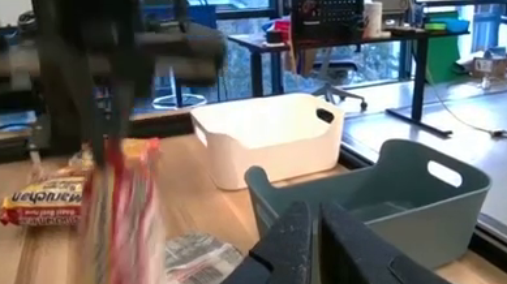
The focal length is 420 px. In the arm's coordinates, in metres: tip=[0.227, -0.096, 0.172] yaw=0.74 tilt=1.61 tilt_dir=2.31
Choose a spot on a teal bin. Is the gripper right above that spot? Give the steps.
Teal bin: pixel (416, 196)
Where the gripper would land: below the image
Error right in the image ≈ 0.136 m
Error up in the image ≈ 0.325 m
Image right, in the arm's axes = (cos(yaw), sin(yaw)) = (cos(0.74), sin(0.74)) = (0.738, 0.674)
Image up, in the arm's axes = (-sin(yaw), cos(yaw)) = (-0.674, 0.738)
Move = error right · image right + error up · image up = 0.136 · (0.738, 0.674) + 0.325 · (-0.674, 0.738) = (-0.119, 0.332) m
Goal = tip + move = (0.227, -0.096) + (-0.119, 0.332) = (0.108, 0.236) m
Length of the move = √((-0.119)² + 0.332²) = 0.353 m
Lined up (within 0.02 m)? 0.353 ≥ 0.02, so no
